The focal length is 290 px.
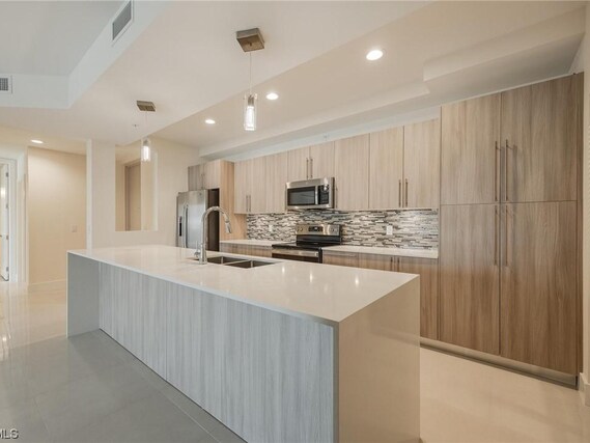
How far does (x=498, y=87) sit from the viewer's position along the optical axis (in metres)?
2.81

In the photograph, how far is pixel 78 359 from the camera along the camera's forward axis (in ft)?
7.84

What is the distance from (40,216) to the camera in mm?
4883

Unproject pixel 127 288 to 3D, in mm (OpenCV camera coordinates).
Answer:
(-1563, 624, 2611)

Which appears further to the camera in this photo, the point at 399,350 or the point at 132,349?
the point at 132,349

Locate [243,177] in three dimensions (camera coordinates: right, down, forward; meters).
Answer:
(-0.89, -0.74, 4.88)

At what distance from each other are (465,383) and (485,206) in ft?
4.61

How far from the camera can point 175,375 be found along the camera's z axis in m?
2.04

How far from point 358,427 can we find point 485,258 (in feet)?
6.65

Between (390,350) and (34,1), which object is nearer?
(390,350)

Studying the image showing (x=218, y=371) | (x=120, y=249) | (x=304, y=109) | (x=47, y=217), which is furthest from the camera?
(x=47, y=217)

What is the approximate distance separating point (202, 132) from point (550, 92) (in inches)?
162

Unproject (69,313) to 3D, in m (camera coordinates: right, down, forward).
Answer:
(-2.34, 0.96, 2.90)

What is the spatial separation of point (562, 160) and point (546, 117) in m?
0.34

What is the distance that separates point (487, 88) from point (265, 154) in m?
3.18

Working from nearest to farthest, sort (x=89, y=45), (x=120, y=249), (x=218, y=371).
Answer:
(x=218, y=371) < (x=89, y=45) < (x=120, y=249)

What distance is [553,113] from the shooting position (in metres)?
2.26

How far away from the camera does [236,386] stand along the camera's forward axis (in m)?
1.59

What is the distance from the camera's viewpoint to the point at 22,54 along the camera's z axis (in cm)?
245

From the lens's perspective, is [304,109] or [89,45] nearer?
[89,45]

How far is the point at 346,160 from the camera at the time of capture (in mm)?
3694

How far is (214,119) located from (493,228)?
3494mm

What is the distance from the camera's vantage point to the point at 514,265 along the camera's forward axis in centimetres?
240
